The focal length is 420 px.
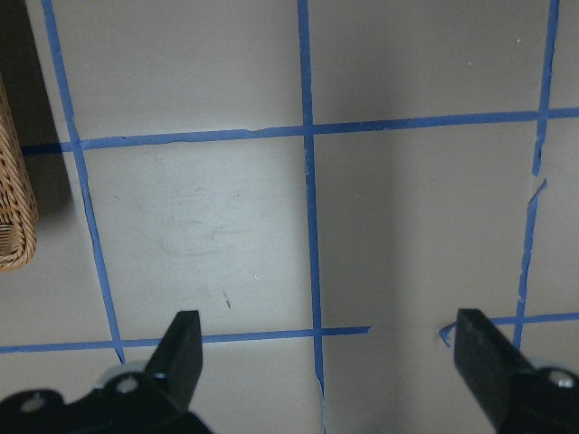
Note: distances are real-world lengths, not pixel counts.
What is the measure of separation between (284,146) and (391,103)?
0.115m

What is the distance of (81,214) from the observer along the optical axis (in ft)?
1.494

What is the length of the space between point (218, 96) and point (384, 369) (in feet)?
1.220

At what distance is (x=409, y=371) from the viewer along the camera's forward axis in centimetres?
52.0

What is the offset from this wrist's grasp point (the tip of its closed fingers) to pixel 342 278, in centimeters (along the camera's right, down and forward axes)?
(4.0, 3.2, 32.2)

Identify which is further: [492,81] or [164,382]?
[492,81]

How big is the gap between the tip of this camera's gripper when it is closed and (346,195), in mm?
302

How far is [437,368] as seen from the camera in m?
0.520

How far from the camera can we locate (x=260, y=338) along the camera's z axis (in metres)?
0.504

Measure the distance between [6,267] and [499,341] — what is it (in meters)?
0.431

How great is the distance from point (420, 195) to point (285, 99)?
0.175 meters

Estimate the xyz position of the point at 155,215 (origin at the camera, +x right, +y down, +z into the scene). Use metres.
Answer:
(-0.153, 0.000, 0.457)

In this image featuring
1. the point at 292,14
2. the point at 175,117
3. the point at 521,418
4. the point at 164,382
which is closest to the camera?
the point at 521,418

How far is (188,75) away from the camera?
1.358ft

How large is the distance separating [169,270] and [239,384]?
0.171 meters

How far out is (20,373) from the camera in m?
0.515

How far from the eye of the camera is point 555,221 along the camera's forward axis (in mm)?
464

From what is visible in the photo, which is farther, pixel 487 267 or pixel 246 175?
pixel 487 267

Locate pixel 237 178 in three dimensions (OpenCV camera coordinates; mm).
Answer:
(-63, -39, 446)

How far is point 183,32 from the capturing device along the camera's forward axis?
15.83 inches

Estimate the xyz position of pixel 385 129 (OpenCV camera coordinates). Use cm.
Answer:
(9.1, -8.8, 43.2)

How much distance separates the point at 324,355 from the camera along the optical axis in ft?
1.680

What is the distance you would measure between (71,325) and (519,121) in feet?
1.787

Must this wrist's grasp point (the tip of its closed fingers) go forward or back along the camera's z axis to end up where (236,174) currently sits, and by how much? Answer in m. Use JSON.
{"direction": "forward", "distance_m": 0.285}

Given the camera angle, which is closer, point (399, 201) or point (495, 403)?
point (495, 403)

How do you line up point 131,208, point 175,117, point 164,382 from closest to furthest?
1. point 164,382
2. point 175,117
3. point 131,208

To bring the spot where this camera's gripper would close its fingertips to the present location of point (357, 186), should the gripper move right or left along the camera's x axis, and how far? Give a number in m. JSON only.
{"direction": "right", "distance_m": 0.053}
